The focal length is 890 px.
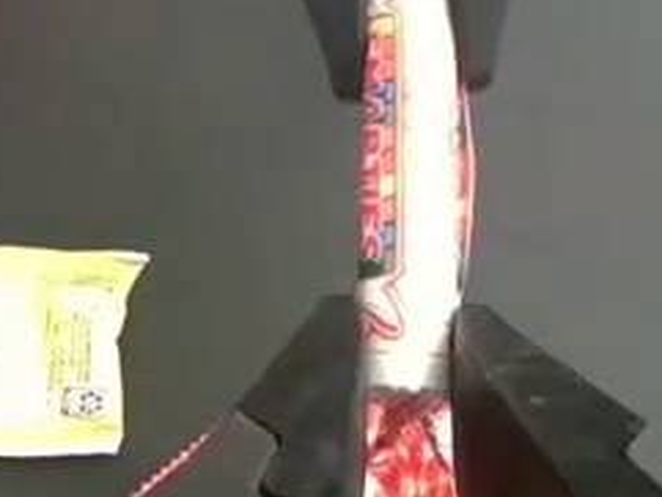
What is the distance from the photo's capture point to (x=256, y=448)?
0.232 ft

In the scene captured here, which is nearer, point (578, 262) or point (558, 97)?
point (578, 262)

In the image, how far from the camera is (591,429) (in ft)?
0.239

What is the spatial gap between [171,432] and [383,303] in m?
0.185

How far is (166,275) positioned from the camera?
29.7 centimetres

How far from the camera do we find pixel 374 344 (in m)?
0.102

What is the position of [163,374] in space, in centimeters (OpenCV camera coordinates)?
(-5.2, 3.9, 28.2)

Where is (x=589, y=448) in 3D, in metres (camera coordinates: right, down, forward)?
(0.020, 0.015, 0.070)

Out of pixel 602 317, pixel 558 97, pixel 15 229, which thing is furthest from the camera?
pixel 558 97

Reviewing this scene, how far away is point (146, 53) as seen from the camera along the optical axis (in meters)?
0.339

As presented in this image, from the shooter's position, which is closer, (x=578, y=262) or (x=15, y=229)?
(x=15, y=229)

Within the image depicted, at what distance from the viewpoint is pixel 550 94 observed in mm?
364

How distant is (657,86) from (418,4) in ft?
0.972

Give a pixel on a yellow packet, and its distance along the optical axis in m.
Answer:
[4,333], 0.265 m

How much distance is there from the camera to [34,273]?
10.84 inches

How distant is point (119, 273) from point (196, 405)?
0.047 m

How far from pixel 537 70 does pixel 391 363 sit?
29.3cm

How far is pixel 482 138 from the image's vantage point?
347 mm
